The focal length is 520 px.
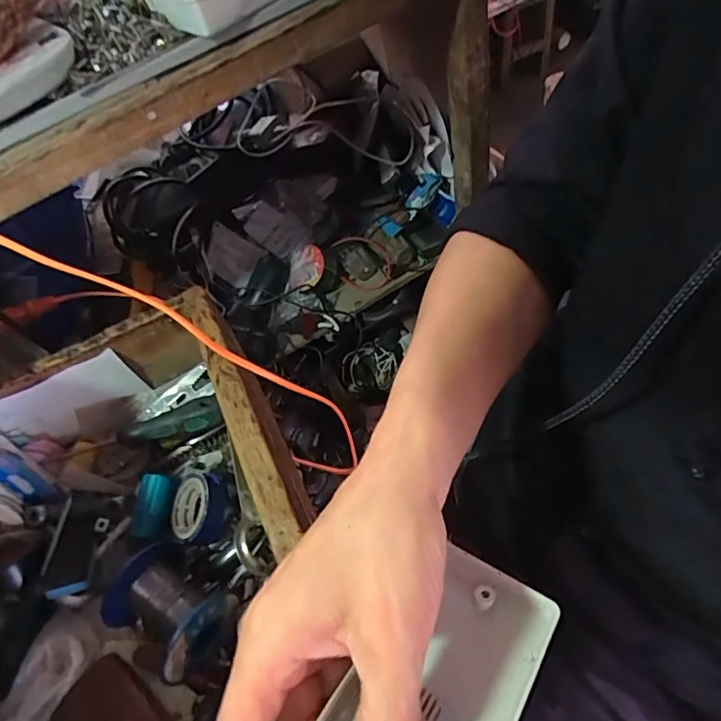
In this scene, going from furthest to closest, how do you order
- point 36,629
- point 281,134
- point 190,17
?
1. point 281,134
2. point 190,17
3. point 36,629

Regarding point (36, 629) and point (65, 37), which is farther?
point (65, 37)

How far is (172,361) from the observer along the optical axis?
0.45 m

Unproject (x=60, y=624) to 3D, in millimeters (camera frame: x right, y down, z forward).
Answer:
(-215, 190, 367)

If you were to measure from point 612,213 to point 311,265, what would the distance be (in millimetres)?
532

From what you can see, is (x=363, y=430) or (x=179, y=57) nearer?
(x=179, y=57)

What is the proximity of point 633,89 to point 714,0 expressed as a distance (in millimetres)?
46

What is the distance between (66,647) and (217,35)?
0.47m

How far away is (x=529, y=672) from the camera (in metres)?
0.23

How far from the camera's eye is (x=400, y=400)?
0.25 meters

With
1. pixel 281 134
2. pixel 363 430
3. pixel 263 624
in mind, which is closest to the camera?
pixel 263 624

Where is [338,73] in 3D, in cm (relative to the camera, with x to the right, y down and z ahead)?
(-3.1, -39.6, 72.1)

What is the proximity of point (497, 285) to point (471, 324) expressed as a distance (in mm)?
39

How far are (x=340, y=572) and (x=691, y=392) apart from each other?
193 mm

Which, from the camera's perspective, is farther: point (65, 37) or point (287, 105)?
point (287, 105)

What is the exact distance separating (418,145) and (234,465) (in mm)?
555

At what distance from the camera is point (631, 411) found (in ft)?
0.99

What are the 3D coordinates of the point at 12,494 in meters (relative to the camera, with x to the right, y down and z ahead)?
(-0.290, 0.111, 0.427)

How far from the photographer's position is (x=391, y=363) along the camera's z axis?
0.93 meters

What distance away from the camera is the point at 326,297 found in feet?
2.60

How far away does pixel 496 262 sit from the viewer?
0.32 m

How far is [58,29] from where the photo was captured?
1.349 feet

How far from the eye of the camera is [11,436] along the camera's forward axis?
16.76 inches
